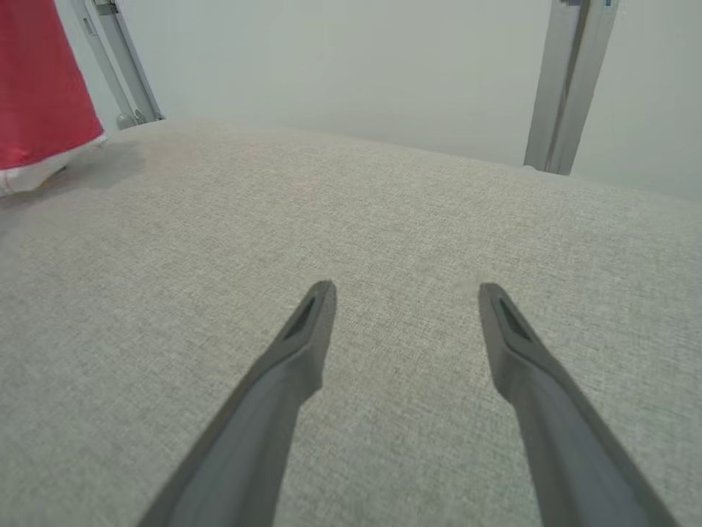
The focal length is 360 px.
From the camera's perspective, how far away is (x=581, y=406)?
63 mm

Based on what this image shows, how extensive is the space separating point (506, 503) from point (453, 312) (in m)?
0.079

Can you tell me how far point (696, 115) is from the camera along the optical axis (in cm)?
40.1

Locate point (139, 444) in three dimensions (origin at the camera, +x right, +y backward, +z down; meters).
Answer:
(-0.080, -0.144, 0.069)

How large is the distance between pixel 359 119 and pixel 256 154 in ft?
1.319

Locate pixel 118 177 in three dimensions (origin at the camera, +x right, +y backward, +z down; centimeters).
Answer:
(-20.7, -34.3, -7.7)

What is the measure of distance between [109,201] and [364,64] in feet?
1.601

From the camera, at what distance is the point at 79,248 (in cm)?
25.5

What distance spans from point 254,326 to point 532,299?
0.135 meters

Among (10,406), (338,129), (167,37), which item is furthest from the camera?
(167,37)

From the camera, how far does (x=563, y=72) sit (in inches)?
18.35

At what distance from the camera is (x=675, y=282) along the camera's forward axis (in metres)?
0.164

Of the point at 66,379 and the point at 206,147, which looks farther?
the point at 206,147

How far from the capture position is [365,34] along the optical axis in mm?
595

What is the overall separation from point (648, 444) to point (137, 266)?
266 millimetres

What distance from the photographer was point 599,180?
0.513 meters

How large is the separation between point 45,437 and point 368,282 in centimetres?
15.0

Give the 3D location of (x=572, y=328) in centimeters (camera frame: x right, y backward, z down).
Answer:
(9.9, -15.1, 2.9)

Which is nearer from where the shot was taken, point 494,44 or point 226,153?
point 226,153

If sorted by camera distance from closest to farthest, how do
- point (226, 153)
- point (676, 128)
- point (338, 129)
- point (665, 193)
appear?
point (226, 153) → point (676, 128) → point (665, 193) → point (338, 129)

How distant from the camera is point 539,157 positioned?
55.0 centimetres

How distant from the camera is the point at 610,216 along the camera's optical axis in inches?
8.61

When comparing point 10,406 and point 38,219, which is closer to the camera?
point 10,406
